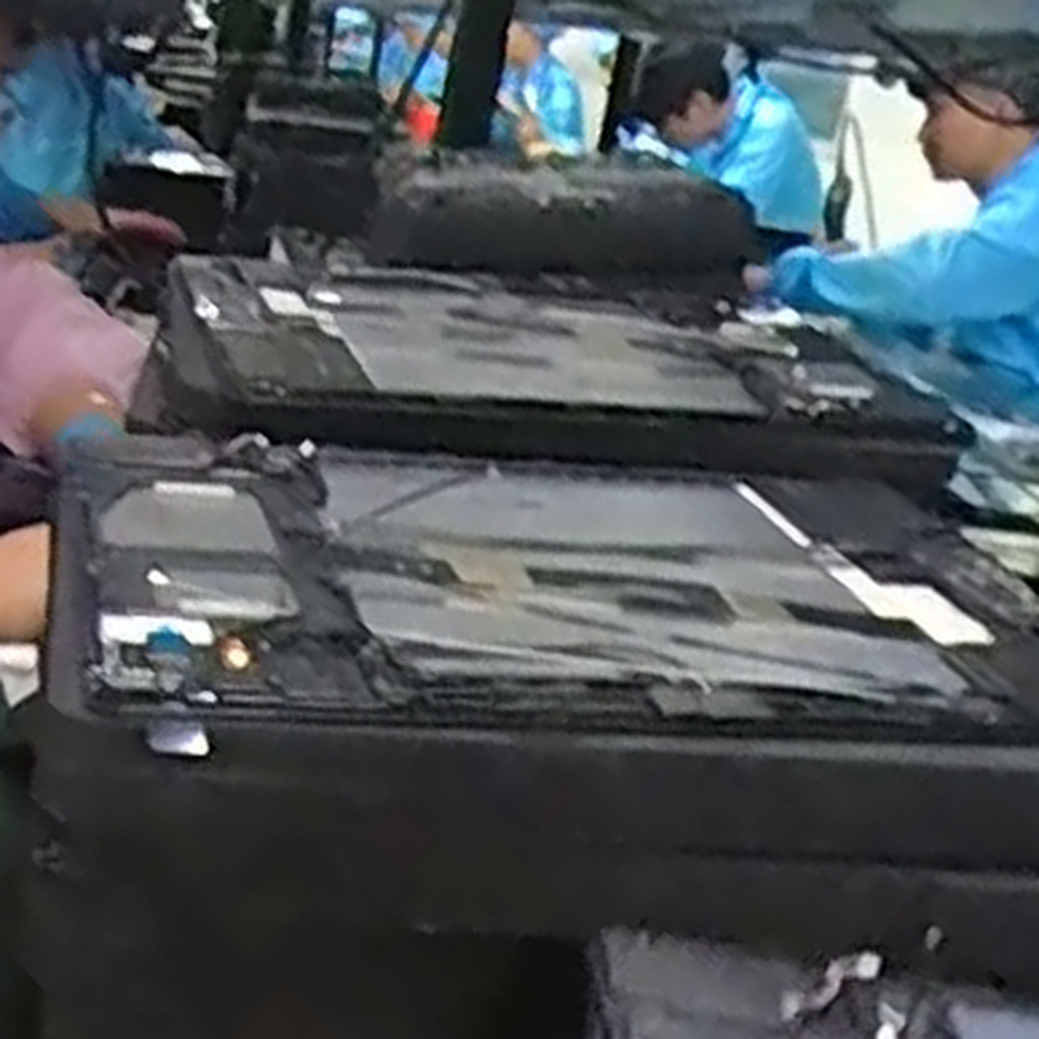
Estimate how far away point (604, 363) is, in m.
0.541
